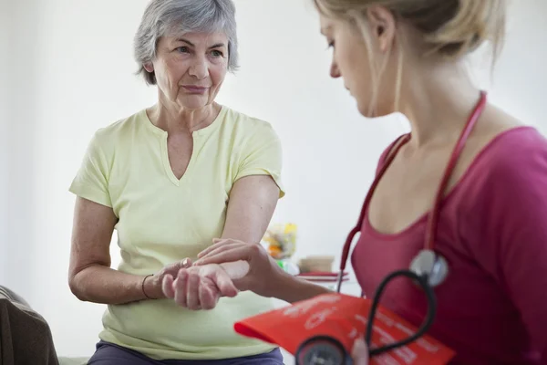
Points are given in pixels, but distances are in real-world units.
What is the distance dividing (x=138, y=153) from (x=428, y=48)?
39.2 inches

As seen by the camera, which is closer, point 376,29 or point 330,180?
point 376,29

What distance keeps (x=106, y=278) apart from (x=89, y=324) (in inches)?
72.1

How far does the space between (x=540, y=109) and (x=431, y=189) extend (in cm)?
265

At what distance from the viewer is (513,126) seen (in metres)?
1.01

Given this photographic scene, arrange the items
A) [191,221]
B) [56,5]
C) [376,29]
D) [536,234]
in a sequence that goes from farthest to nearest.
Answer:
[56,5], [191,221], [376,29], [536,234]

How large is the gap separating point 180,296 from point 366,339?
0.54 m

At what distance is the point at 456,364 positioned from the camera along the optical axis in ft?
3.35

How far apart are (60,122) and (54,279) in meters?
0.73

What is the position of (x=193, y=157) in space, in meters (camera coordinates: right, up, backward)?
(-0.20, 0.06, -1.89)

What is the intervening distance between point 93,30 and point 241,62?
70cm

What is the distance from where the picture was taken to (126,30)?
356 centimetres

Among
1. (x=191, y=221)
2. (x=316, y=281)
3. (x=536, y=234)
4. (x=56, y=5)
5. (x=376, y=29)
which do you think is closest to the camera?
(x=536, y=234)

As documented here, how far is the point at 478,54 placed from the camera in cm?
115

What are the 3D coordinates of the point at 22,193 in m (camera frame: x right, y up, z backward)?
(-1.16, -0.05, -3.53)

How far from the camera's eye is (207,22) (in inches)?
74.3

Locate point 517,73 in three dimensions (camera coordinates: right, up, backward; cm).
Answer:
(112, 50, -352)

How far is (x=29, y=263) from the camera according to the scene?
3541 millimetres

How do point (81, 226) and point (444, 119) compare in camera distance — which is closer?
point (444, 119)

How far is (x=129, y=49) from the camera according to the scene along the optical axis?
3580 mm

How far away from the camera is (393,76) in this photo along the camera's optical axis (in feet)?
3.62

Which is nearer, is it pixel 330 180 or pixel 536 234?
pixel 536 234

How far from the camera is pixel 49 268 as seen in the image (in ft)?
11.6
